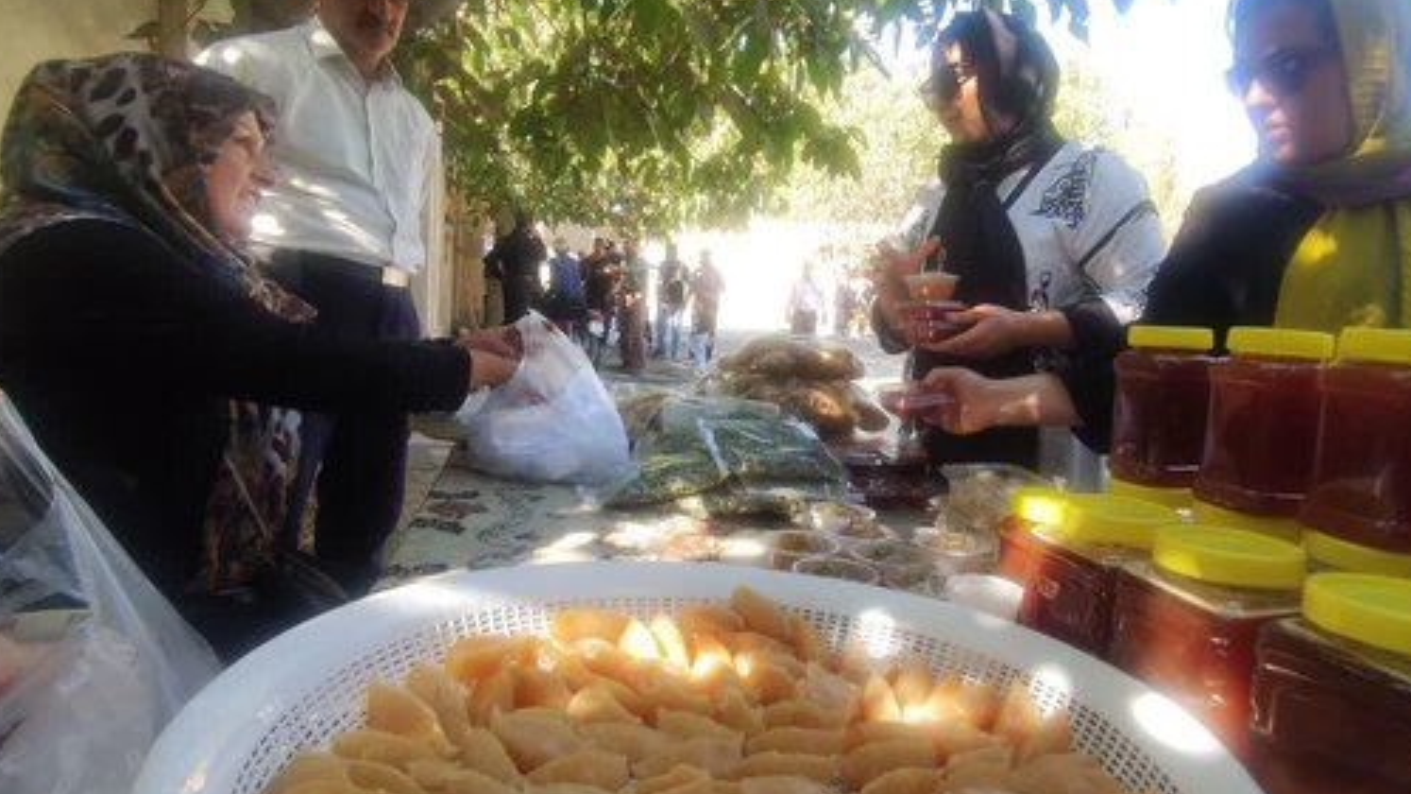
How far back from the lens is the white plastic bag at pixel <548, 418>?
73.4 inches.
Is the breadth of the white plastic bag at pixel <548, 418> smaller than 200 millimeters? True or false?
False.
